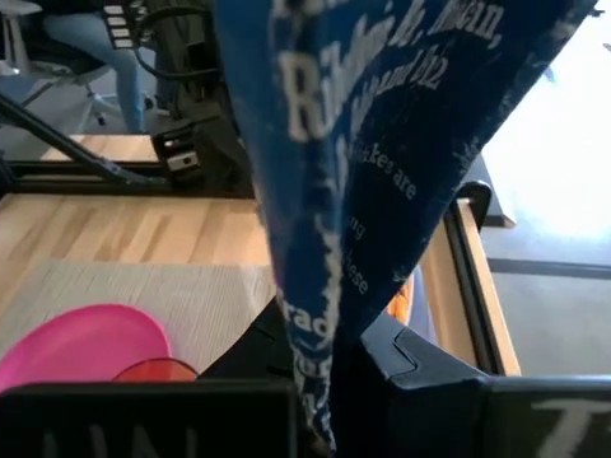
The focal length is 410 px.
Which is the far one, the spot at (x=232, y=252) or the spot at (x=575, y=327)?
spot at (x=575, y=327)
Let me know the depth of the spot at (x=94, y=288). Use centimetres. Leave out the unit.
53.0
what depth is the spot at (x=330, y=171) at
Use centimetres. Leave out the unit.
5.0
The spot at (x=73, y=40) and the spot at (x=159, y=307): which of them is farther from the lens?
spot at (x=73, y=40)
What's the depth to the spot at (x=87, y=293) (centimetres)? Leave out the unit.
52.5
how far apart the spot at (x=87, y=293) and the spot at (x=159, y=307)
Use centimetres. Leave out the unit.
10.6
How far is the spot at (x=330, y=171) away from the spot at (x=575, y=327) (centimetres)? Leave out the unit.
178.1
